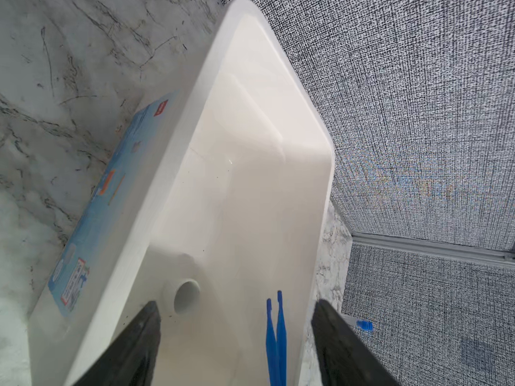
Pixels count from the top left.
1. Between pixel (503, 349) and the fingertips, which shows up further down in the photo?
Pixel (503, 349).
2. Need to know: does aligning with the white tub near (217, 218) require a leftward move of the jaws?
Yep.
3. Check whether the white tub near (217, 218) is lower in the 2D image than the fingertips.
Nope.
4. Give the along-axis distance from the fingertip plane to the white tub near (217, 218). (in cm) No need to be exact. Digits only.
27
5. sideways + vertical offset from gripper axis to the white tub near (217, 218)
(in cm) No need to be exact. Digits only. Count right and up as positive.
-3, -15
